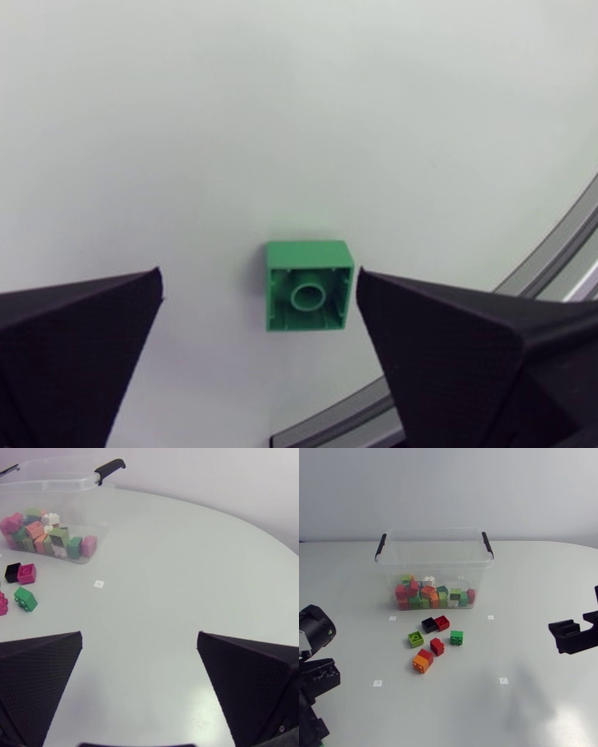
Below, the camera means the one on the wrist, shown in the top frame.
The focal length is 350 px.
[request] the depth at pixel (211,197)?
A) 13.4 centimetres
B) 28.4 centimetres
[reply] A) 13.4 centimetres
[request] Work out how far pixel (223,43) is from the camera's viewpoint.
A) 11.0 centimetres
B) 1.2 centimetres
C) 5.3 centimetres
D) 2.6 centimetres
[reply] A) 11.0 centimetres
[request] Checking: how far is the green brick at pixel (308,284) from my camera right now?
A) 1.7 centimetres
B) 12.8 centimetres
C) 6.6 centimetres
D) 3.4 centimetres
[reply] B) 12.8 centimetres
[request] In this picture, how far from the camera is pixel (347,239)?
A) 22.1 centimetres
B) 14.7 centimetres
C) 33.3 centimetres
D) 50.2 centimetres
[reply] B) 14.7 centimetres
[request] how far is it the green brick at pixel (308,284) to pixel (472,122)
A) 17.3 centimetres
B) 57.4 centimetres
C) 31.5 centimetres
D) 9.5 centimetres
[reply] D) 9.5 centimetres
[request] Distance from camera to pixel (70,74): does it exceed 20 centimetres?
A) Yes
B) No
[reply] B) No
